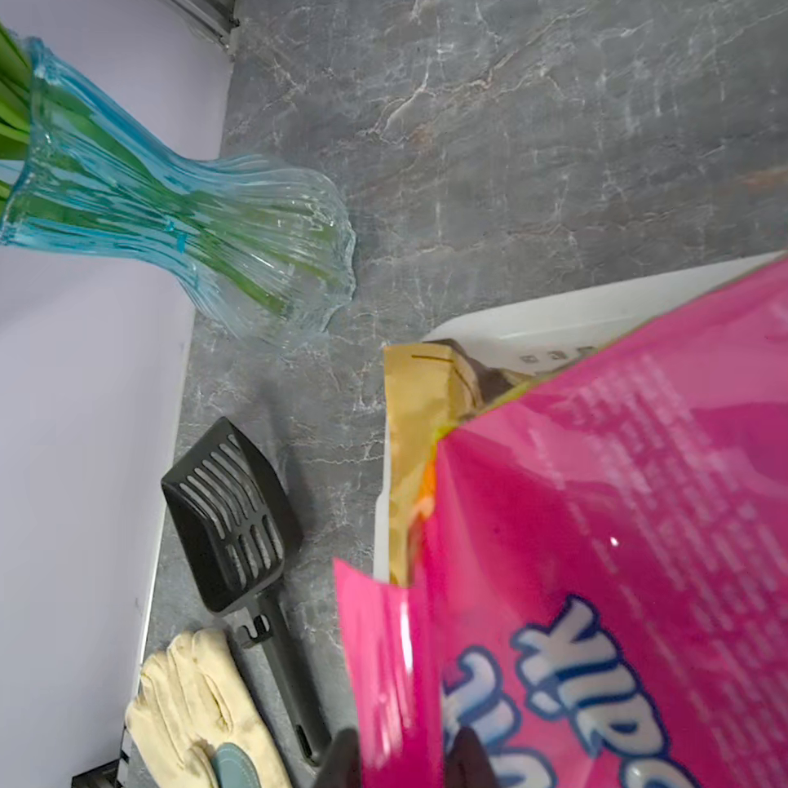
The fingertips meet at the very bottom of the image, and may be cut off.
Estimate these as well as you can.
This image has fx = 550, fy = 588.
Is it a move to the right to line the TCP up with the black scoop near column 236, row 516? No
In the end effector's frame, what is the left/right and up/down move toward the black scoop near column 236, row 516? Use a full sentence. The alignment correction needed for the black scoop near column 236, row 516 in gripper coordinates is 12 centimeters left and 13 centimeters down.
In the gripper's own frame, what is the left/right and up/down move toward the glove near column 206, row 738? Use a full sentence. Aligning the claw with the glove near column 206, row 738 in the end effector's frame takes 15 centimeters left and 28 centimeters down.
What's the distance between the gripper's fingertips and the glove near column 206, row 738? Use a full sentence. The Euclidean distance from the gripper fingertips to the glove near column 206, row 738 is 38 centimeters.
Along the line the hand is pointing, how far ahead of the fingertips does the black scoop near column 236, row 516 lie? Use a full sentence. The approach-axis offset between the TCP and the black scoop near column 236, row 516 is 28 centimeters.
